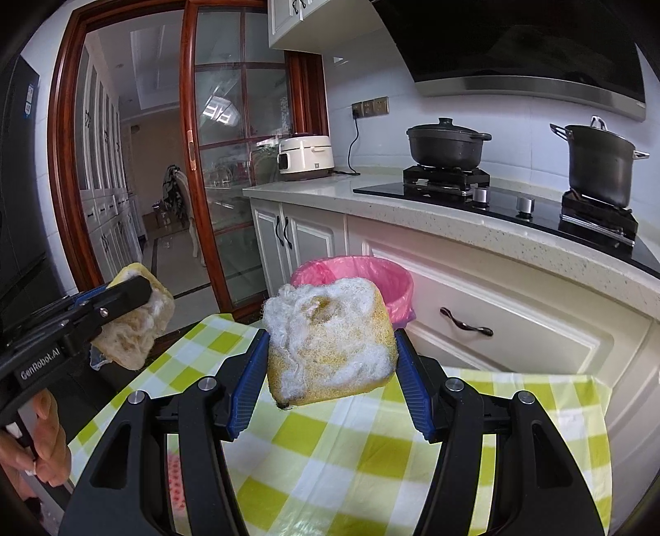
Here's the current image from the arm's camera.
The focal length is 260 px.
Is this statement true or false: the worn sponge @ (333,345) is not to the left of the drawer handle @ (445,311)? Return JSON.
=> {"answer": "false"}
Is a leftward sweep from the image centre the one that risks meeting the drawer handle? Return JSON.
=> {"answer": "no"}
